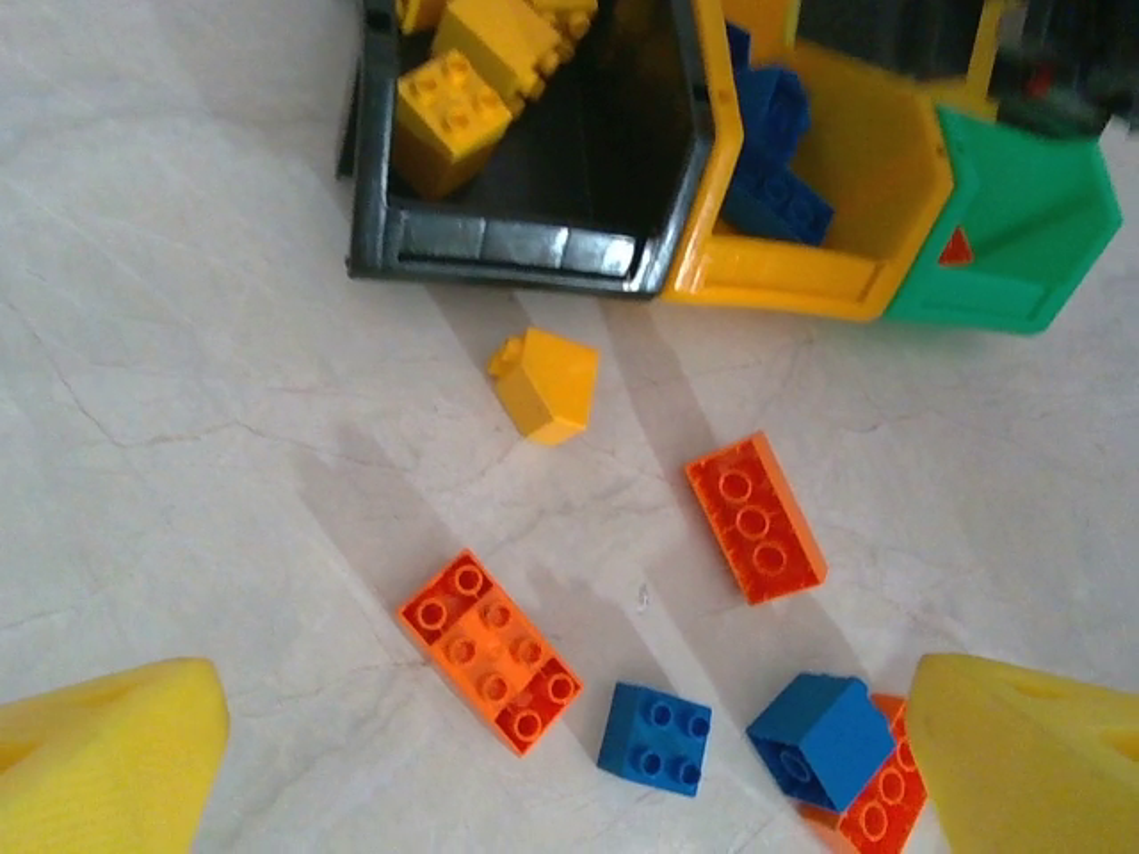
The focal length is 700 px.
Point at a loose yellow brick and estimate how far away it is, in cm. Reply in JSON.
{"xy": [543, 383], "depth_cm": 24.7}
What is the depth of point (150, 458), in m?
0.221
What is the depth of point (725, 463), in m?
0.284
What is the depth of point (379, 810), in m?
0.223
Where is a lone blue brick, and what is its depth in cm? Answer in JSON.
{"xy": [654, 737], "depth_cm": 24.5}
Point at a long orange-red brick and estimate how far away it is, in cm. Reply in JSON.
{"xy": [755, 516], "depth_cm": 28.2}
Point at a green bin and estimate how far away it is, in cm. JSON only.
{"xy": [1013, 232], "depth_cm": 38.0}
